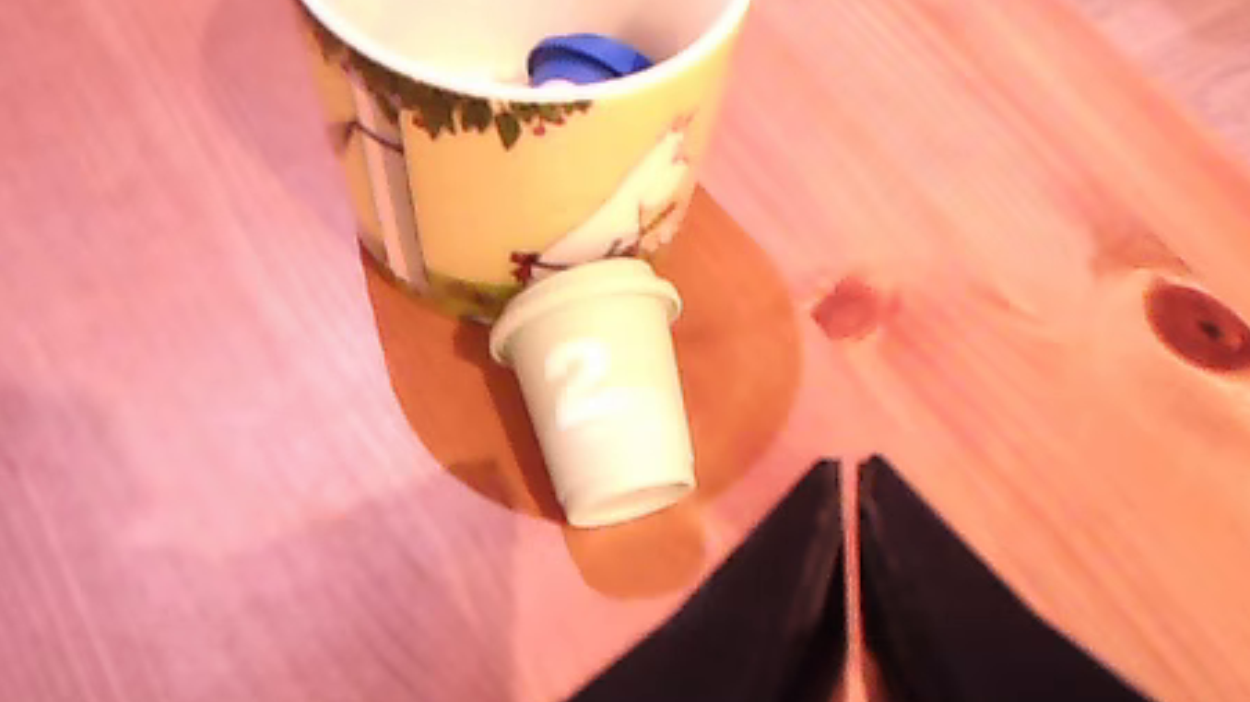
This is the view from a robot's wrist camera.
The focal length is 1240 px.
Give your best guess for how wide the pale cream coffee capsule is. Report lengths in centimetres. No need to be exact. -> 3
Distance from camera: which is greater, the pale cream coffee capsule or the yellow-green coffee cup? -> yellow-green coffee cup
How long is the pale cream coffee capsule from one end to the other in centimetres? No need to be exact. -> 5
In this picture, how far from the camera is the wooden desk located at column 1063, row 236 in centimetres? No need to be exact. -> 30
